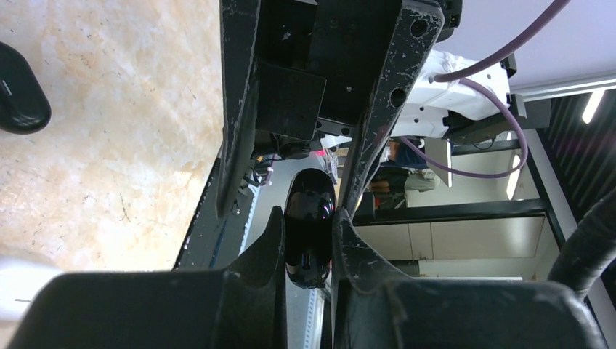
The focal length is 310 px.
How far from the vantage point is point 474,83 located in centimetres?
35.4

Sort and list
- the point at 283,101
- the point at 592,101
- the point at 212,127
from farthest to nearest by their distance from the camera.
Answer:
the point at 592,101, the point at 212,127, the point at 283,101

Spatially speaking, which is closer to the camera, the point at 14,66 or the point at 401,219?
the point at 14,66

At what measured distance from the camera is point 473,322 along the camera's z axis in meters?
0.03

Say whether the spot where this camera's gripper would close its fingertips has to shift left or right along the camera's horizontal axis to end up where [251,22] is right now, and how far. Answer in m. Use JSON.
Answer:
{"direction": "left", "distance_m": 0.030}

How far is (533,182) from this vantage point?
13.653 ft

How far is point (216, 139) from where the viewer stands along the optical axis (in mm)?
495

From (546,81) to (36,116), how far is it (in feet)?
3.19

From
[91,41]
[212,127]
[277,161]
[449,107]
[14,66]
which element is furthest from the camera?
[277,161]

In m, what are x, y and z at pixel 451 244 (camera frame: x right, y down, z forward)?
(1.875, 0.949, 4.236)

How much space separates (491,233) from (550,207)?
78.7 cm

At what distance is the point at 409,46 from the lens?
0.15m

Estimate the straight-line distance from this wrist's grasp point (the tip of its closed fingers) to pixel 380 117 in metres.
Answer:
0.06

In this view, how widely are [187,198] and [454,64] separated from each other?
0.37 m

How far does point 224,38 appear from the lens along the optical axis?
15.4cm

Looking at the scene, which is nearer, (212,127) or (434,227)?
(212,127)

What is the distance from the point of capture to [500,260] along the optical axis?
4.19 meters

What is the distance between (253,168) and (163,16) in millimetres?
278

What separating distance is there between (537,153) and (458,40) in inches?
174.14

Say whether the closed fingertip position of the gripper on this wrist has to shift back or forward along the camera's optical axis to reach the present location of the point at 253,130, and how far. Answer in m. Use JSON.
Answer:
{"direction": "forward", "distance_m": 0.043}

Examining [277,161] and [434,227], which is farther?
[434,227]

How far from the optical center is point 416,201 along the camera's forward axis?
4.48m

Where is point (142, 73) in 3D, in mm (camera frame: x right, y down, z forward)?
(-200, -118, 364)

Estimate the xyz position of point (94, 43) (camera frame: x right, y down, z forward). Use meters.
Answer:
(-0.219, -0.131, 0.310)

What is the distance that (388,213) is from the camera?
435.7 centimetres

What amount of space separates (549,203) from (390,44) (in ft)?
16.03

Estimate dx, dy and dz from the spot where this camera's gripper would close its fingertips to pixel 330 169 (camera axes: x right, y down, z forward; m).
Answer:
(0.057, -0.038, 0.915)
